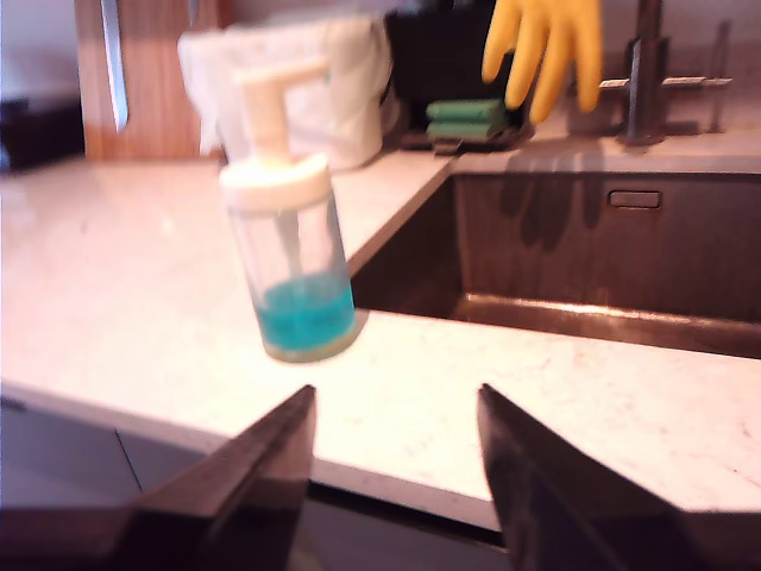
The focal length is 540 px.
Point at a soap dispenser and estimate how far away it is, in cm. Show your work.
Position in the image: (278, 193)
Endpoints: (267, 68), (299, 360)
Size in pixels = sqrt((299 - 267)^2 + (360 - 68)^2) = 294 px
True size ≈ 16.1 cm
Distance from the camera = focal length * true size / size in pixels = 540 * 16.1 / 294 = 29.6 cm
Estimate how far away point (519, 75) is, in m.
0.541
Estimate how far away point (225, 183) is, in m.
0.287
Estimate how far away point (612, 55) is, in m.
0.689
